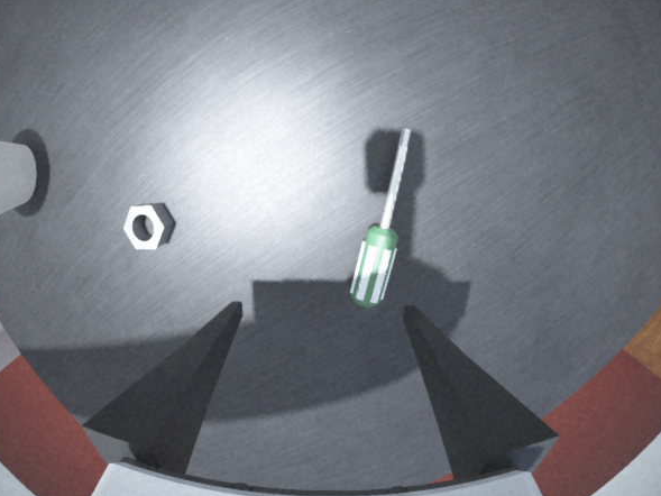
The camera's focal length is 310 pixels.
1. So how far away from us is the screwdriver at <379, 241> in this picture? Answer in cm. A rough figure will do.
16 centimetres
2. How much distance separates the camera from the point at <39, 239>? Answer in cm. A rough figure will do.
17 centimetres
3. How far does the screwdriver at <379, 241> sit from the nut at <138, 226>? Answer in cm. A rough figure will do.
15 centimetres
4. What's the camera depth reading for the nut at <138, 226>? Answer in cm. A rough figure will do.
17 centimetres
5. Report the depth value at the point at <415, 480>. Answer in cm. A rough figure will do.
25 centimetres
